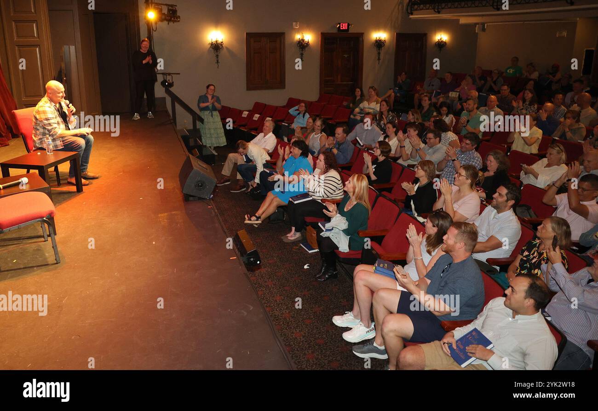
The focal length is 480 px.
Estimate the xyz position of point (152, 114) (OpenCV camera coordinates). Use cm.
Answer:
(-306, -191, 1012)

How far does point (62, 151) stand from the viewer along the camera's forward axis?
5676 mm

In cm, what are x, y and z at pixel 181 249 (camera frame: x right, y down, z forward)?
(-109, 41, 449)

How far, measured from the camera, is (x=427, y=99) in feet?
29.3

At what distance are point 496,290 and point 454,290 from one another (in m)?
0.27

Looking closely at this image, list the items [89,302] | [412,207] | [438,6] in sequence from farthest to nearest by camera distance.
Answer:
[438,6]
[412,207]
[89,302]

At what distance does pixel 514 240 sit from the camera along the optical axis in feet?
12.2

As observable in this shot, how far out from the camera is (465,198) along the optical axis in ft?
14.0

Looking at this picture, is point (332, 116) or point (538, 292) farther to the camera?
point (332, 116)

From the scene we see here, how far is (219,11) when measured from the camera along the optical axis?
11.4m

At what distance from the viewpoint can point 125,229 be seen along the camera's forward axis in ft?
15.9

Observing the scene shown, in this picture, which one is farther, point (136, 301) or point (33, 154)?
point (33, 154)

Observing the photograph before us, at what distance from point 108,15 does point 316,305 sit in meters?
8.78

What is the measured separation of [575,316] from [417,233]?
1199mm

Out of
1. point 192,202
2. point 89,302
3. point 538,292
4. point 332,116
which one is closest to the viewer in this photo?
point 538,292

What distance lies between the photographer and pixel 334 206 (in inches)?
172

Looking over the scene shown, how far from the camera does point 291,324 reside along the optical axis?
12.2ft

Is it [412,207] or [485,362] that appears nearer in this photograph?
[485,362]

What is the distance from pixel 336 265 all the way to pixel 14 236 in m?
3.08

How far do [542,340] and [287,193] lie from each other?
11.4ft

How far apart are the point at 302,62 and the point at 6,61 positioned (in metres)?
7.05

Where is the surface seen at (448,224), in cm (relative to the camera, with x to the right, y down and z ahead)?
(106, 13, 341)

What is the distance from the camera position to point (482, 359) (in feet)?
8.44
